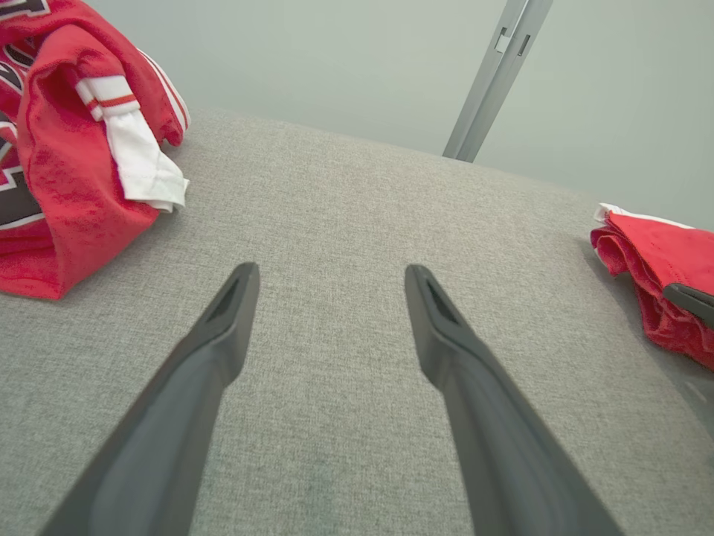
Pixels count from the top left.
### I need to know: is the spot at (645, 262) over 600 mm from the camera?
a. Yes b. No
b

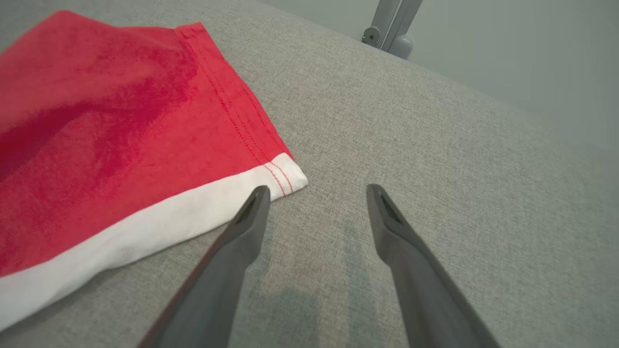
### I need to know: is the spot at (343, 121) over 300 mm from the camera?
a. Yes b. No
b

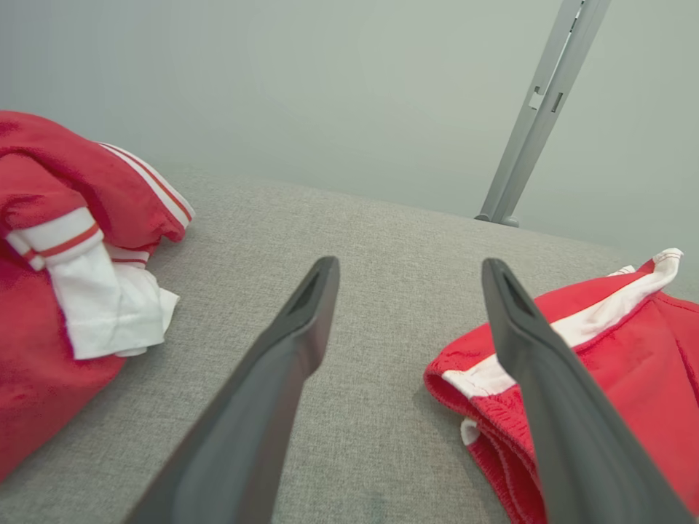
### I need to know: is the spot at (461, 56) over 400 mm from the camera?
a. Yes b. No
a

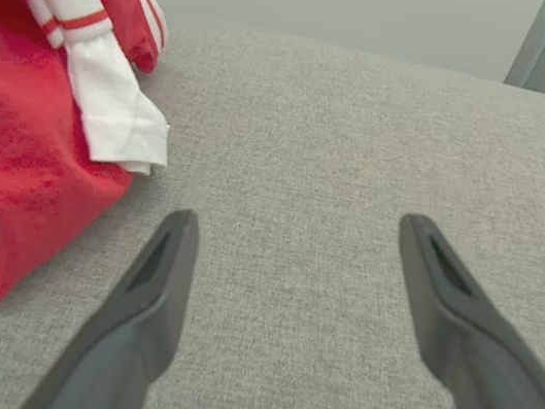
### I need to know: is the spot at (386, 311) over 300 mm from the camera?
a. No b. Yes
a

